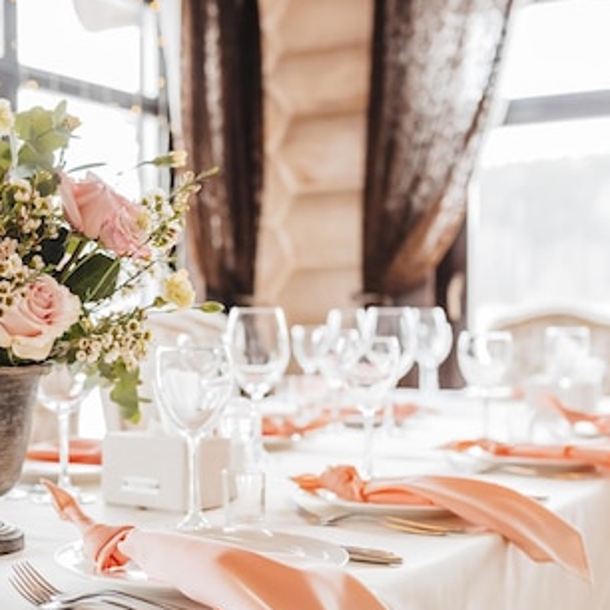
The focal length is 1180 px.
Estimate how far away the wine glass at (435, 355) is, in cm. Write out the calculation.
Edges: (435, 306), (433, 394)
True size ~ 18.0 cm
Size in the image = sqrt((435 - 433)**2 + (394 - 306)**2) = 88 px
Depth = focal length * true size / size in the image = 1180 * 18.0 / 88 = 241.4 cm
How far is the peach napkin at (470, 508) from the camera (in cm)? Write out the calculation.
Edges: (296, 476), (589, 566)
True size ~ 33.9 cm
Size in the image = sqrt((589 - 296)**2 + (566 - 476)**2) = 307 px
Depth = focal length * true size / size in the image = 1180 * 33.9 / 307 = 130.3 cm
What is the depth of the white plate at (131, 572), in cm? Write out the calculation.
Edges: (57, 550), (348, 563)
True size ~ 27.9 cm
Size in the image = sqrt((348 - 57)**2 + (563 - 550)**2) = 291 px
Depth = focal length * true size / size in the image = 1180 * 27.9 / 291 = 113.1 cm
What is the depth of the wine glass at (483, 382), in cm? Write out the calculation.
Edges: (488, 331), (486, 438)
True size ~ 17.9 cm
Size in the image = sqrt((488 - 486)**2 + (438 - 331)**2) = 107 px
Depth = focal length * true size / size in the image = 1180 * 17.9 / 107 = 197.4 cm
